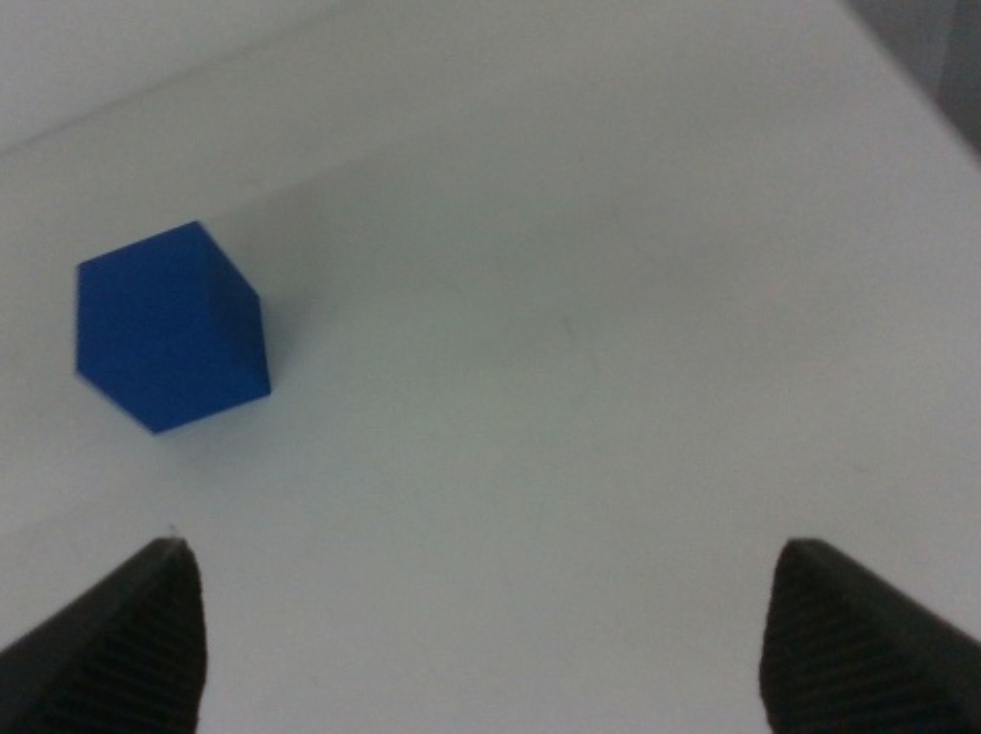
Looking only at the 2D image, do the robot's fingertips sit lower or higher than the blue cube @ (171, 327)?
Lower.

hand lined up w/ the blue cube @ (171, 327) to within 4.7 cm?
Nope.

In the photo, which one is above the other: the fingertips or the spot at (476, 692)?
The fingertips.

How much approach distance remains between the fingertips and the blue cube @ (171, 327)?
~21.2 cm.

